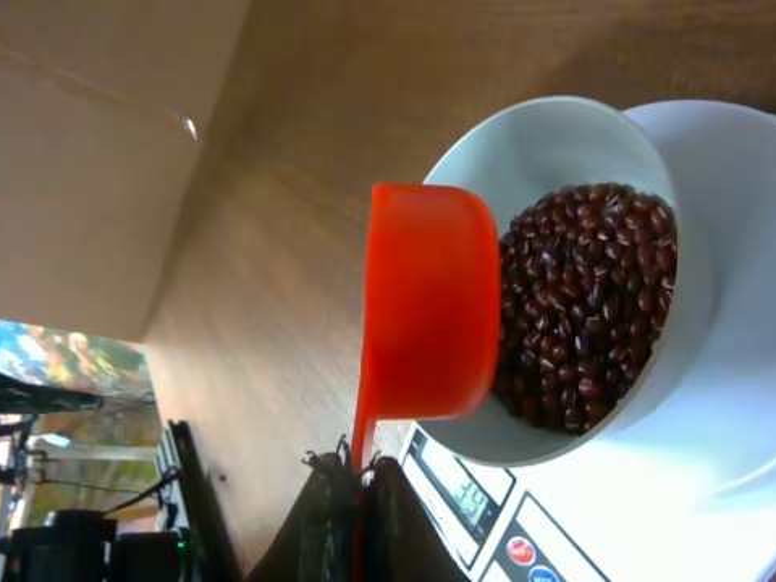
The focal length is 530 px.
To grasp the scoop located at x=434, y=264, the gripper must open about 27 mm.
